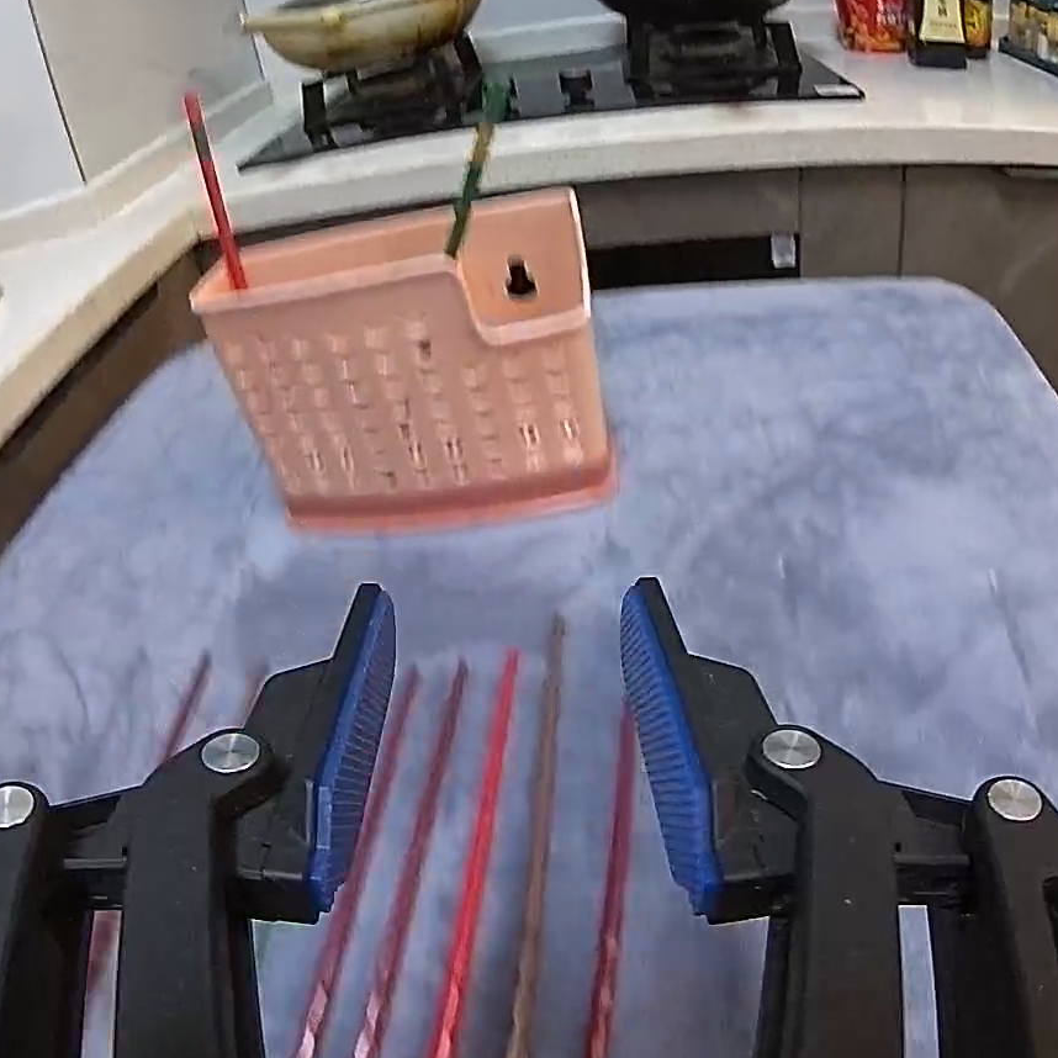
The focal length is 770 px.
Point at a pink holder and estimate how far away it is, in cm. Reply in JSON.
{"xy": [411, 380], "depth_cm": 35.2}
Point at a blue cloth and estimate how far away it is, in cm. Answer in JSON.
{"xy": [873, 516], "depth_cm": 34.3}
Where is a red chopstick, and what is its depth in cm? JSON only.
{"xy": [213, 189], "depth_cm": 37.5}
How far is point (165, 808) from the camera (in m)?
0.066
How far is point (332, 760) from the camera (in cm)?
7.8
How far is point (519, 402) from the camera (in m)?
0.359
